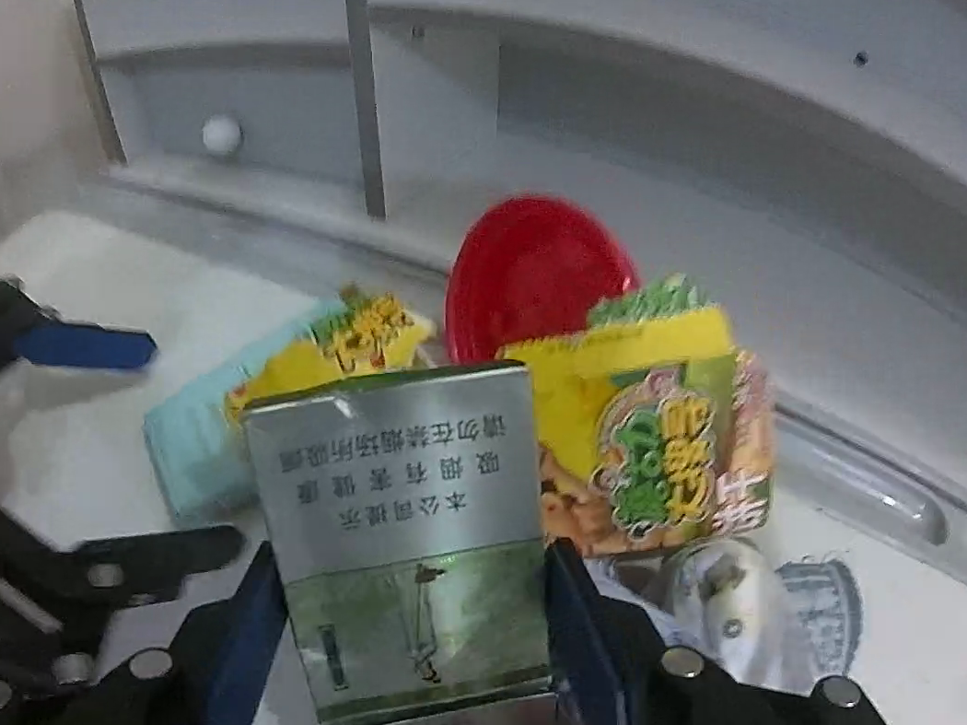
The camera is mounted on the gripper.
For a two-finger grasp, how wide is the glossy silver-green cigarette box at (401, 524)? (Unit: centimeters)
I'd put it at 5.3 cm.

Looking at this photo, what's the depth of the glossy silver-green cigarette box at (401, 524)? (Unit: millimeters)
I'd estimate 109 mm.

